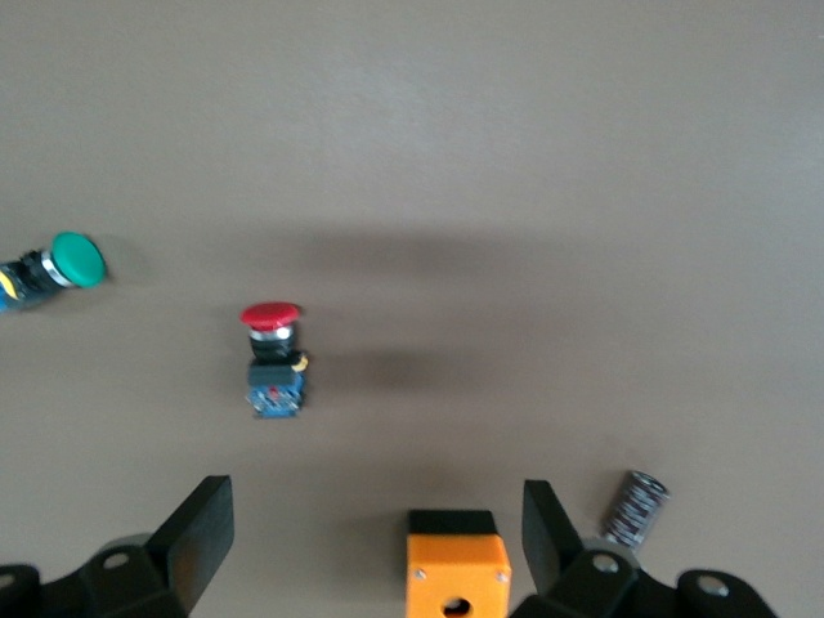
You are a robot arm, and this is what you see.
[request] If the gripper were to line up with the red mushroom-capped button at x=267, y=316, would it shift left or right?
[reply] left
[request] If the gripper were to line up with the green-capped button at x=75, y=256, would it shift left or right?
[reply] left
[request] remaining fingertip advance to the green-capped button at x=75, y=256? No need to be exact.
[reply] around 17 cm
[request] Where is the green-capped button at x=75, y=256 vertically relative to where my hand is pointing, in the wrist camera image? No need to be exact.
[reply] 8 cm up
